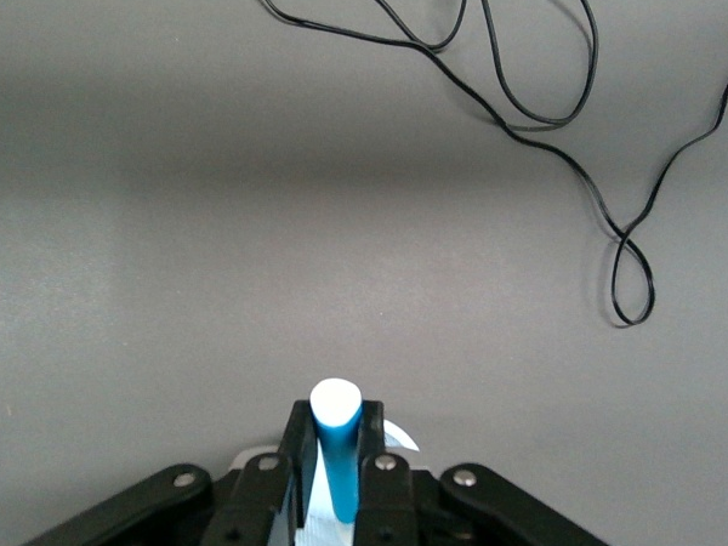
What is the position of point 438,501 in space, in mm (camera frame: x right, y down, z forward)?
(17, 53, 110)

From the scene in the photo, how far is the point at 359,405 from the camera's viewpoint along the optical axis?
5.72 inches

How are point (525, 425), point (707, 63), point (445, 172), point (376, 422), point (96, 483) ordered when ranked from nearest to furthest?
point (376, 422), point (96, 483), point (525, 425), point (445, 172), point (707, 63)

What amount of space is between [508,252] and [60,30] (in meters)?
0.394

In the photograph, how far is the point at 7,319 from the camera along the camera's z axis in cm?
31.6

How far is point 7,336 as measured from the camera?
31.5cm

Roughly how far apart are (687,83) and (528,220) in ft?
0.713

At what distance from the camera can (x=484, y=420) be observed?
1.150ft

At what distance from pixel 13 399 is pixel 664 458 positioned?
0.474 meters

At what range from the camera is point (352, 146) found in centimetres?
37.6

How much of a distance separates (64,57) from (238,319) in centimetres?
24.5

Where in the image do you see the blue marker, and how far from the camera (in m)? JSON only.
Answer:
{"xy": [337, 456], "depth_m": 0.149}

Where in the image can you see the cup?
(330, 523)

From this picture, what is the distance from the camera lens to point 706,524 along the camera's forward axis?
1.179ft

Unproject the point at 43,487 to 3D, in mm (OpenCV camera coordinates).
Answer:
(-209, 140, 301)

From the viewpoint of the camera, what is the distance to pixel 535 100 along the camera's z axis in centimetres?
40.7

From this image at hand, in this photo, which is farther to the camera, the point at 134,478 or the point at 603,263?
the point at 603,263

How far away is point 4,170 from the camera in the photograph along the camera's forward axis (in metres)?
0.334

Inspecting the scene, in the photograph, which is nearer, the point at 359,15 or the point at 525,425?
the point at 525,425
